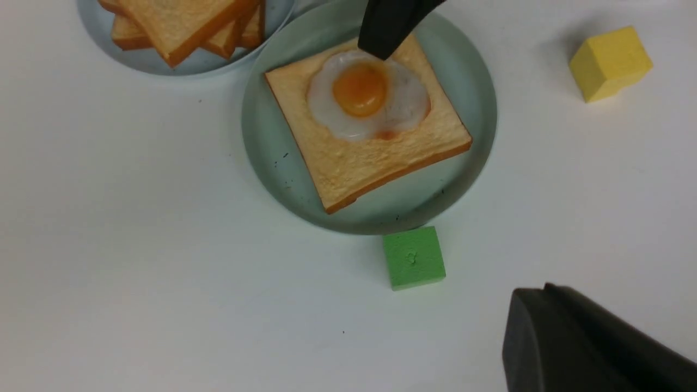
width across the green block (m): 0.034
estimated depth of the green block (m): 0.310
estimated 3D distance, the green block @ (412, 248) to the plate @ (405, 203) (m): 0.050
